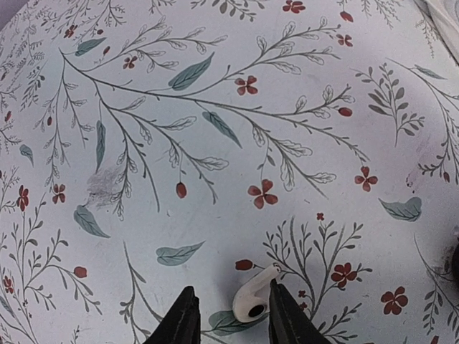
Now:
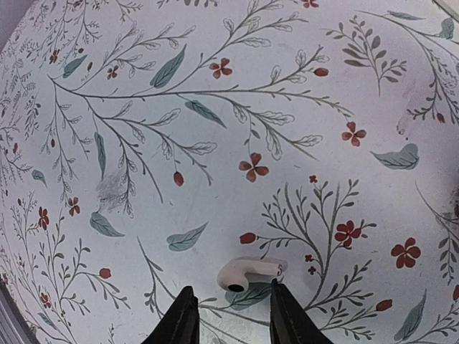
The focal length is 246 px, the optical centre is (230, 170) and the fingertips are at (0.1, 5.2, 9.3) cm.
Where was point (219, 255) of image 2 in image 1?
[210, 277]
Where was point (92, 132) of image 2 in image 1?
[95, 120]
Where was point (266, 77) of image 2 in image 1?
[291, 105]
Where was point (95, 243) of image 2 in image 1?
[75, 238]
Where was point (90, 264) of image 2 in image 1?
[65, 259]
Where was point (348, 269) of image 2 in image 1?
[338, 310]
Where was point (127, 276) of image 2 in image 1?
[104, 280]
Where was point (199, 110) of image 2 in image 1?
[216, 123]
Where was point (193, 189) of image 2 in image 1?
[195, 204]
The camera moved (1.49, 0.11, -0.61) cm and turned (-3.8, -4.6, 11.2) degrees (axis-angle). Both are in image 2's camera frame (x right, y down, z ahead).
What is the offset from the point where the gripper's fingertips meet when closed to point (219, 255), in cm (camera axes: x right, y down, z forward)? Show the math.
Match in image 1: (210, 277)
Lens distortion: small
Corrected for the turn = (210, 277) rotated by (3.8, 4.6, -11.2) degrees = (249, 258)
Parallax in x = 249 − 219 = 30 px
Pixels from centre = 249 − 230 = 19 px
Depth = (focal length × move right − pixels from centre × move ahead) ÷ parallax = (246 × 1.49 − 19 × (-0.61)) ÷ 30 = (366.54 − (-11.59)) ÷ 30 = 378.13 ÷ 30 = 12.6 cm
Right of the camera ≈ -0.6 cm
Down from the camera ≈ 4.6 cm
Offset = (right, down, depth) − fingertips = (-0.6, 4.6, 12.6) − (0.1, 5.2, 9.3) = (-0.7, -0.6, 3.3) cm
Would closing now pinch that exact spot? no
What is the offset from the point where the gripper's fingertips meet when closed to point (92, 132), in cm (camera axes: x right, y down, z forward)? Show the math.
Match in image 1: (95, 120)
Lens distortion: significant, but it mostly cancels in the depth
Corrected for the turn = (95, 120) rotated by (3.8, 4.6, -11.2) degrees = (110, 130)
Parallax in x = 110 − 92 = 18 px
Pixels from centre = 110 − 230 = -120 px
Depth = (focal length × move right − pixels from centre × move ahead) ÷ parallax = (246 × 1.49 − (-120) × (-0.61)) ÷ 18 = (366.54 − 73.2) ÷ 18 = 293.34 ÷ 18 = 16.3 cm
Right of the camera ≈ -10.3 cm
Down from the camera ≈ -2.8 cm
Offset = (right, down, depth) − fingertips = (-10.3, -2.8, 16.3) − (0.1, 5.2, 9.3) = (-10.4, -8.0, 7.0) cm
Would closing now pinch that exact spot? no
